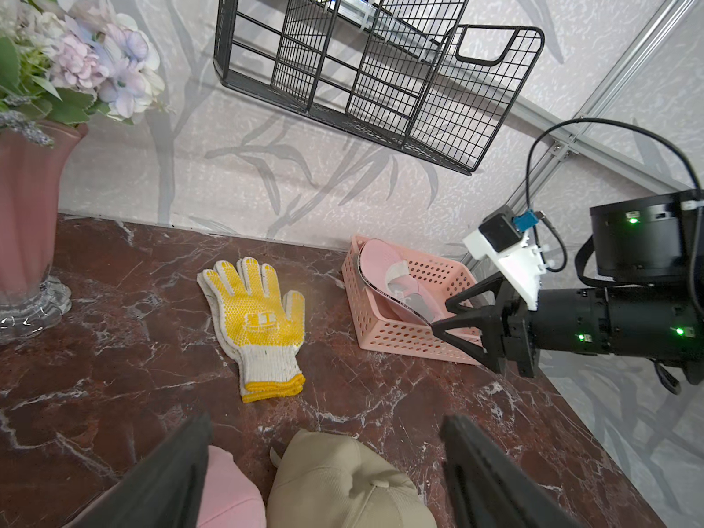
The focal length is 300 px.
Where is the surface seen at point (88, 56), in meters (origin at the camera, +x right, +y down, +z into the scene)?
(-0.189, -0.139, 0.193)

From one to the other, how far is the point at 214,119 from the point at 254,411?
16.25 inches

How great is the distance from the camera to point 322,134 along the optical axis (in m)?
0.541

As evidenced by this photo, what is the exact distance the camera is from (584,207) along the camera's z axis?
72.3 centimetres

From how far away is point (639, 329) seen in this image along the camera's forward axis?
263 mm

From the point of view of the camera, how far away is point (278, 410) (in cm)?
36.4

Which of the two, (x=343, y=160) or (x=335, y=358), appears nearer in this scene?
(x=335, y=358)

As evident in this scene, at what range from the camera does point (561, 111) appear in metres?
0.709

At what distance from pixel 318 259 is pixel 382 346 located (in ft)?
0.722

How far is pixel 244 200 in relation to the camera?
560 mm

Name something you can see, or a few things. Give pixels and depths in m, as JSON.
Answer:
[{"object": "wht cam mount", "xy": [516, 265], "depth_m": 0.293}]

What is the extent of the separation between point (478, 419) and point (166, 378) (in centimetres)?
46.7

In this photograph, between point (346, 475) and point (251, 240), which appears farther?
point (251, 240)

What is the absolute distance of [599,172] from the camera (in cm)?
70.5

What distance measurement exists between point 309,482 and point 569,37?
0.809 meters

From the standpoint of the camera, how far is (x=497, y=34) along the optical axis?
549 mm

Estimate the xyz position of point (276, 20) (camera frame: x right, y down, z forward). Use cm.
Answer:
(-10.6, -31.4, 40.0)

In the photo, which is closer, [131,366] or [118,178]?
[131,366]
